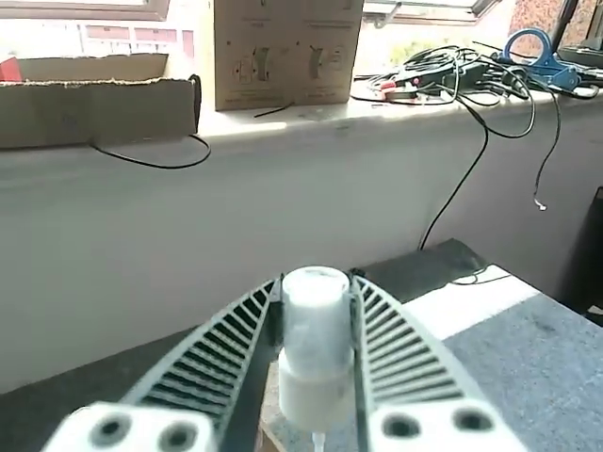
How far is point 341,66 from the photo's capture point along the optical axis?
522 millimetres

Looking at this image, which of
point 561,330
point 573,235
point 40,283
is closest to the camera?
point 40,283

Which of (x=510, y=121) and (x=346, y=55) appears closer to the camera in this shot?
(x=346, y=55)

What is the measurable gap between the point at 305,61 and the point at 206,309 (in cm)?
32.8

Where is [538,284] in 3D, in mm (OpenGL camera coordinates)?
(620, -154, -1114)

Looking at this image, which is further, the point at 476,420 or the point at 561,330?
the point at 561,330

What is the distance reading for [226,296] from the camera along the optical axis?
1.818 ft

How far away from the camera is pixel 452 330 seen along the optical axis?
0.572 m

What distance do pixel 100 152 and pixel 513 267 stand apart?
3.038 feet

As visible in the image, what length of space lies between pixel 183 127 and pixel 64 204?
0.459 ft

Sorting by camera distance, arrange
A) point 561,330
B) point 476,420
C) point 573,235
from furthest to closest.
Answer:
point 573,235, point 561,330, point 476,420

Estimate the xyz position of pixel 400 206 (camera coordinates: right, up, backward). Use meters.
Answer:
(0.157, 0.030, -0.667)

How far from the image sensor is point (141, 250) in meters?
0.461

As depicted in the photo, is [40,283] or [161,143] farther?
[40,283]

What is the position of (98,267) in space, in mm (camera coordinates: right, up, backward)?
(-210, -44, -442)

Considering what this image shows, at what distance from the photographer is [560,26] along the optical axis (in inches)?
32.36

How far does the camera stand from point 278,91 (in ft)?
1.633

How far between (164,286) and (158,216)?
9.3 cm

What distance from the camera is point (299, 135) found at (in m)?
0.463

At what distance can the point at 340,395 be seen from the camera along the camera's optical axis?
12.5cm

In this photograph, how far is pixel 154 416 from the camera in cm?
7.5

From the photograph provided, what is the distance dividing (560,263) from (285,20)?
1.021 meters

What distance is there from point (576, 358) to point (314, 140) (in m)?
0.429
